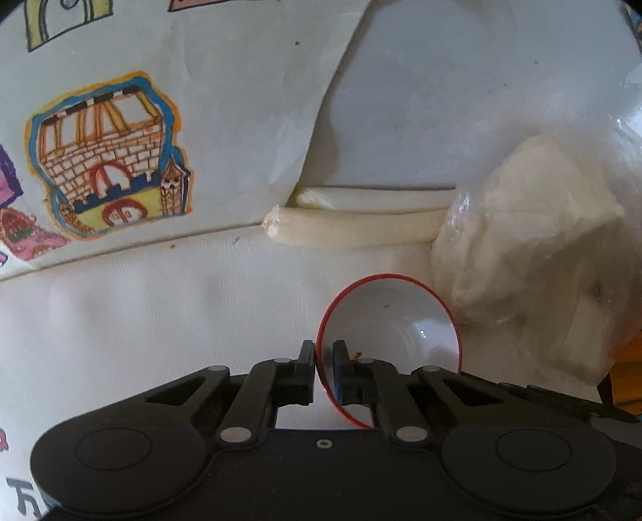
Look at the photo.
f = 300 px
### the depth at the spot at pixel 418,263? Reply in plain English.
Measured from the camera, the spot at pixel 418,263 is 8.4 inches away.

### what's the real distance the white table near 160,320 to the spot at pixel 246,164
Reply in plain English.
The distance from the white table near 160,320 to the spot at pixel 246,164 is 4.0 inches.

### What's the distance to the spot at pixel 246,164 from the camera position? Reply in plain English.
The range from the camera to the spot at pixel 246,164 is 5.4 inches.

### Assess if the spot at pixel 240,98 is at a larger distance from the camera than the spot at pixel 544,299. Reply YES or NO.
NO.

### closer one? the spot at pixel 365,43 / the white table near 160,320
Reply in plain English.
Between the white table near 160,320 and the spot at pixel 365,43, the nearer to the camera turns out to be the spot at pixel 365,43.

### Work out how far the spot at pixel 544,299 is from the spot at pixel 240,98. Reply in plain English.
The spot at pixel 544,299 and the spot at pixel 240,98 sit about 8.6 inches from each other.

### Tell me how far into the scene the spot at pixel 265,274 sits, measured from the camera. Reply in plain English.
From the viewpoint of this photo, the spot at pixel 265,274 is 7.2 inches away.

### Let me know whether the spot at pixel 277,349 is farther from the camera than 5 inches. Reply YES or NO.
YES.

